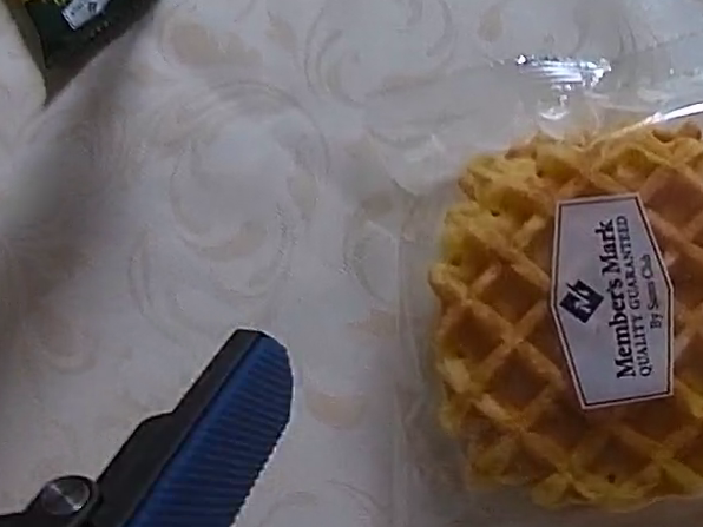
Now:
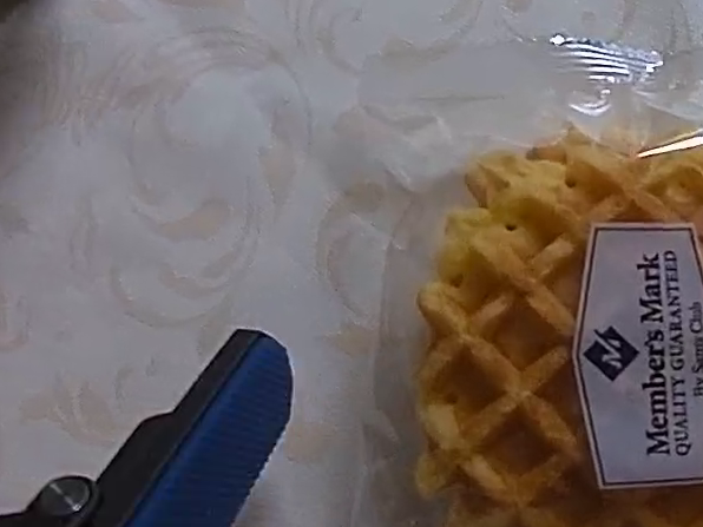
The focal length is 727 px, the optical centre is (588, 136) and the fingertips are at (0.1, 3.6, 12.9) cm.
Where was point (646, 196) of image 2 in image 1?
[600, 175]
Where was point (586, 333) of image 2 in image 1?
[560, 287]
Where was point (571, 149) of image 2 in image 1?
[539, 147]
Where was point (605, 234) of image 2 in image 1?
[568, 208]
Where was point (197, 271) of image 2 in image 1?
[242, 283]
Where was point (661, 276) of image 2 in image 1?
[615, 236]
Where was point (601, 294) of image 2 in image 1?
[569, 256]
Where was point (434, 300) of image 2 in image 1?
[440, 276]
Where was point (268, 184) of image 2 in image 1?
[296, 205]
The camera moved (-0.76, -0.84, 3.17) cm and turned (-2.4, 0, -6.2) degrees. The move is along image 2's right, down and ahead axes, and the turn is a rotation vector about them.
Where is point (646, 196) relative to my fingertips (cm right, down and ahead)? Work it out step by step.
In image 1: (600, 175)
Lens distortion: small
With the camera's turn undone = (600, 175) rotated by (2.4, 0, 6.2) degrees = (597, 146)
Disparity in y = 146 - 196 = -50 px
Pixels from centre = 146 - 136 = 10 px
Depth = (focal length * move down - pixels from centre * move ahead) / disparity = (727 * (-0.84) - 10 * 3.17) / (-50) = (-610.68 - 31.7) / (-50) = -642.38 / (-50) = 12.8 cm
Right of the camera = (x - centre x) * depth / focal length = (646 - 588) * 12.8 / 727 = 1.0 cm
Down from the camera = (y - centre y) * depth / focal length = (196 - 136) * 12.8 / 727 = 1.1 cm
Offset = (right, down, depth) - fingertips = (1.0, 1.1, 12.8) - (0.1, 3.6, 12.9) = (0.9, -2.5, -0.1) cm
Would the fingertips close on that exact spot? no
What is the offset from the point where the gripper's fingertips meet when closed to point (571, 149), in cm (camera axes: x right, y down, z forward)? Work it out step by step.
In image 1: (539, 147)
Lens distortion: small
With the camera's turn undone = (539, 147) rotated by (2.4, 0, 6.2) degrees = (540, 111)
Disparity in y = 111 - 149 = -38 px
Pixels from centre = 111 - 136 = -25 px
Depth = (focal length * move down - pixels from centre * move ahead) / disparity = (727 * (-0.84) - (-25) * 3.17) / (-38) = (-610.68 - (-79.25)) / (-38) = -531.43 / (-38) = 14.0 cm
Right of the camera = (x - centre x) * depth / focal length = (571 - 588) * 14.0 / 727 = -0.3 cm
Down from the camera = (y - centre y) * depth / focal length = (149 - 136) * 14.0 / 727 = 0.3 cm
Offset = (right, down, depth) - fingertips = (-0.3, 0.3, 14.0) - (0.1, 3.6, 12.9) = (-0.4, -3.3, 1.1) cm
Would the fingertips close on that exact spot? no
